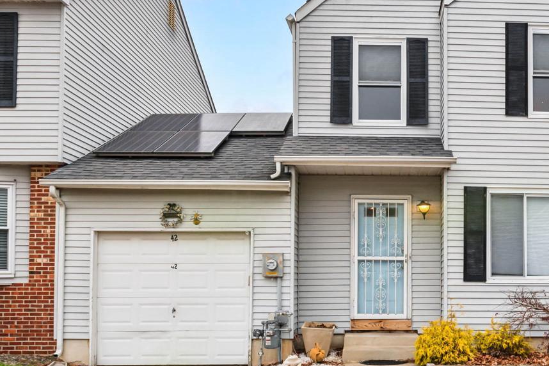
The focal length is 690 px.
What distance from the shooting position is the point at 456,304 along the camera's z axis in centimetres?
1111

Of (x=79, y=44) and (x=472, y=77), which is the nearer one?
(x=472, y=77)

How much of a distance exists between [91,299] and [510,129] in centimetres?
770

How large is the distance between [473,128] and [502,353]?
3814mm

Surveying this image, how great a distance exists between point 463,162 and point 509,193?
96cm

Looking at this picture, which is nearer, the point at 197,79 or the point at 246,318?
the point at 246,318

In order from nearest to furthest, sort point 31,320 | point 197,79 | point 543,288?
point 543,288
point 31,320
point 197,79

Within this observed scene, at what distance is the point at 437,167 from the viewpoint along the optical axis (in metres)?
11.4

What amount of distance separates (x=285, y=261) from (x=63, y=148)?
14.8 feet

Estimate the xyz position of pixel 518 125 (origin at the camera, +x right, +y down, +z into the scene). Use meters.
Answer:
(4.20, -1.01, 11.32)

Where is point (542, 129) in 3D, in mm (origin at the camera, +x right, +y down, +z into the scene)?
(4616, -931, 11255)

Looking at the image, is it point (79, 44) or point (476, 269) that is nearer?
point (476, 269)

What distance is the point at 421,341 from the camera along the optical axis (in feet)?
35.4

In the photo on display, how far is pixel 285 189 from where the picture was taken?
1184 centimetres

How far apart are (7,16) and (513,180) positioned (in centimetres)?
939

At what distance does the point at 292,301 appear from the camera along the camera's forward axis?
11.8 meters

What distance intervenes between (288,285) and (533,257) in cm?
422

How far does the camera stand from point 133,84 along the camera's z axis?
54.4 feet

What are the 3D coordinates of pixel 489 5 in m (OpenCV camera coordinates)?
(3.74, -3.10, 11.61)

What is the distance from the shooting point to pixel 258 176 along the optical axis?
11.9 m

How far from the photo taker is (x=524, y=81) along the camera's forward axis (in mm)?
11371

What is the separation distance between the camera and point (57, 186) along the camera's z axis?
12387 millimetres

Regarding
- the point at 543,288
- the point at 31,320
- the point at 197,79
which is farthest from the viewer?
the point at 197,79
